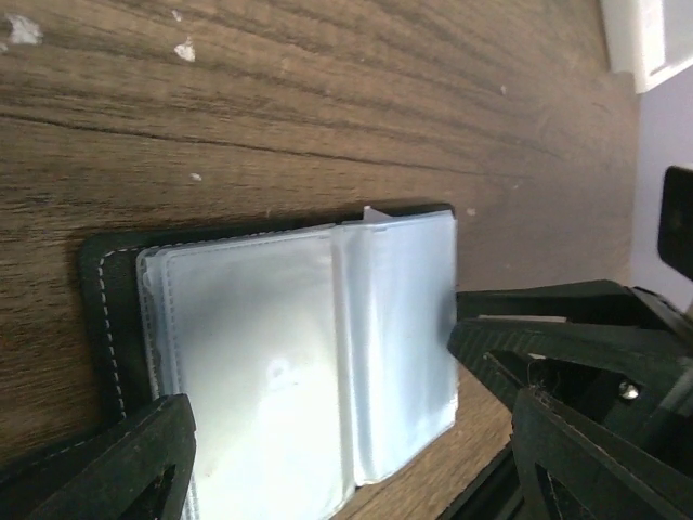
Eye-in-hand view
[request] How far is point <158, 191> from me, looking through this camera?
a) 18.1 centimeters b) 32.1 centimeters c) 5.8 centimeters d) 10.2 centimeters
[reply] d
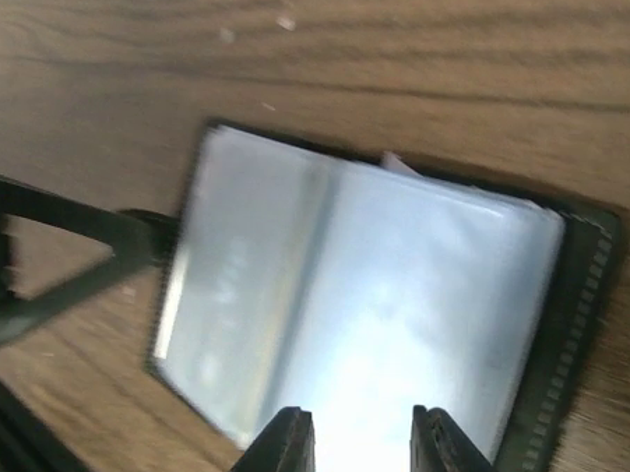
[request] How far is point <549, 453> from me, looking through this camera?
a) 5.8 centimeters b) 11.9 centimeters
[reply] b
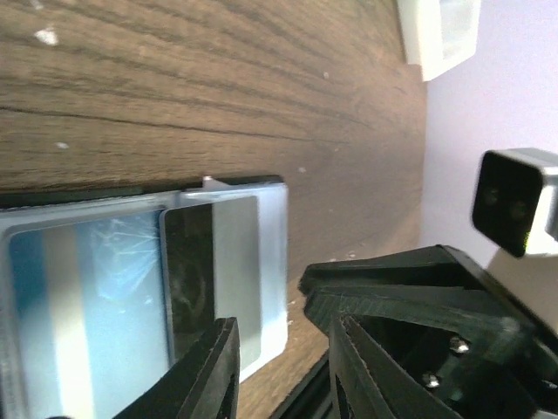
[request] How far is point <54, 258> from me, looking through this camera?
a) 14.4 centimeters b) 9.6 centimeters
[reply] b
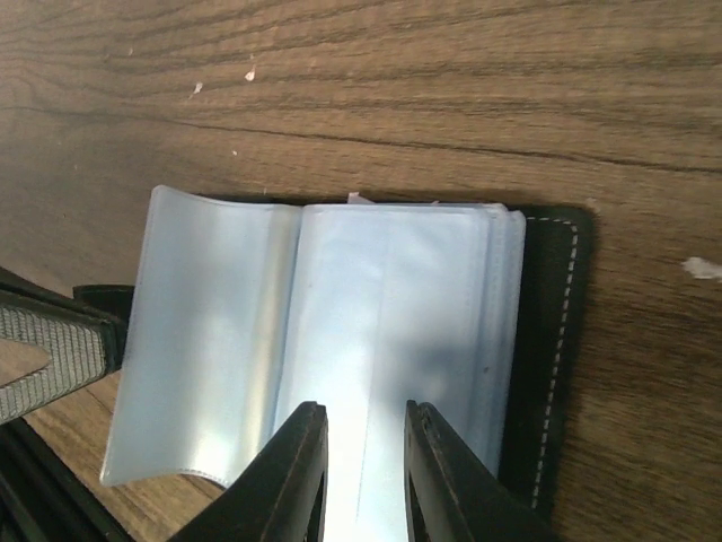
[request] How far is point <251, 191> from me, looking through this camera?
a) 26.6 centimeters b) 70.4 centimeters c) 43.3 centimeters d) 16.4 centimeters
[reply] d
